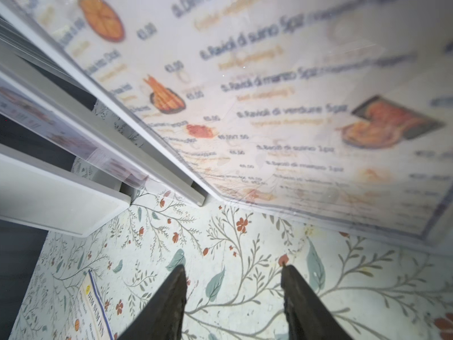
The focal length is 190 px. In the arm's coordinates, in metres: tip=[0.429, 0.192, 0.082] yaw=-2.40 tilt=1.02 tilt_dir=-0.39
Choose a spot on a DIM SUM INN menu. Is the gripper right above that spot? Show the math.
DIM SUM INN menu: pixel (327, 110)
Going straight down, the gripper lands at: (289, 270)
Offset right in the picture ≈ 0.057 m
Offset up in the picture ≈ 0.050 m
Picture right, in the arm's axes = (cos(yaw), sin(yaw)) = (cos(-2.40), sin(-2.40)) = (-0.737, -0.675)
Picture up, in the arm's axes = (-sin(yaw), cos(yaw)) = (0.675, -0.737)
Move = offset right × picture right + offset up × picture up = 0.057 × (-0.737, -0.675) + 0.050 × (0.675, -0.737) = (-0.008, -0.075) m
New position = tip + move = (0.429, 0.192) + (-0.008, -0.075) = (0.421, 0.117) m
Distance to move = √((-0.008)² + (-0.075)²) = 0.075 m
Lined up (within 0.02 m)? 0.075 ≥ 0.02, so no
